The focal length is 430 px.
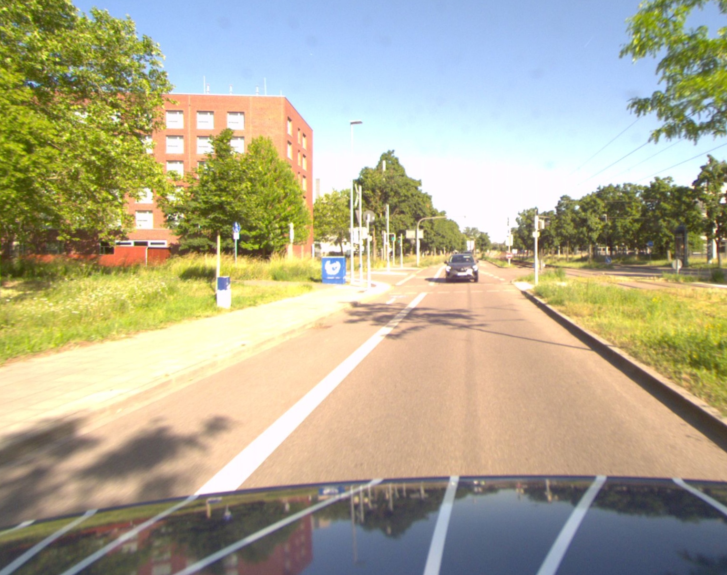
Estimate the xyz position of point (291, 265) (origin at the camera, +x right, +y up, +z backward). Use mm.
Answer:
(-3905, 1394, -27174)

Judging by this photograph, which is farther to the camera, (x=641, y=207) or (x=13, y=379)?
(x=641, y=207)

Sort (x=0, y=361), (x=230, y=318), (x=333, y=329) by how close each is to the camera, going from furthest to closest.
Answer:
(x=230, y=318) → (x=333, y=329) → (x=0, y=361)

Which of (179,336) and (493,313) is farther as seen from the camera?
(493,313)

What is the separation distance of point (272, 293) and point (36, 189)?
8.23 meters

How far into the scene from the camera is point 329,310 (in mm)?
13647

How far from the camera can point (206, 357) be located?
26.0 feet

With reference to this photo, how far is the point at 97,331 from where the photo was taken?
9748mm

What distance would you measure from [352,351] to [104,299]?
793 cm

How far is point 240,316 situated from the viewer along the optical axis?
1252 cm

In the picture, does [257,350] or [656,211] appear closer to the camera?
[257,350]

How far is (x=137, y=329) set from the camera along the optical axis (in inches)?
401

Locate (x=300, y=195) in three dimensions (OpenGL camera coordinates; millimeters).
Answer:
(-5976, 9450, -46110)

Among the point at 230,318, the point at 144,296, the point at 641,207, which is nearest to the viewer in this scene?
the point at 230,318

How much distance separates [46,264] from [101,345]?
72.4 ft

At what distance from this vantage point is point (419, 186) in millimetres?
45492

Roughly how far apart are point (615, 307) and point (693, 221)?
46.1 metres

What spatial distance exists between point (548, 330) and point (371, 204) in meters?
38.5

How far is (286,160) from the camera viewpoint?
48.4 metres

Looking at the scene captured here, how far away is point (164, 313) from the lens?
39.6ft

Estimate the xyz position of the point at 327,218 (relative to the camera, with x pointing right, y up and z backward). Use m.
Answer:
(-5.53, 12.08, -77.93)

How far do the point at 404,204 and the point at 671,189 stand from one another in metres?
35.1

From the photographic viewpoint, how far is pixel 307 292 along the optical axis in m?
18.4
